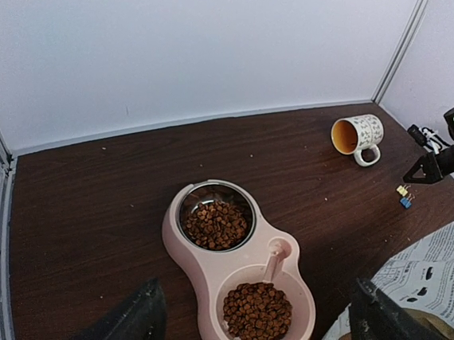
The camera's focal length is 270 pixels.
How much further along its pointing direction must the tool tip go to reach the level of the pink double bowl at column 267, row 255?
8.0 in.
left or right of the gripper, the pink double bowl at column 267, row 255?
Right.
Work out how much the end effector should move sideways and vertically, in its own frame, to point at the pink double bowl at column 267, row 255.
0.5 in right, then 7.2 in down.
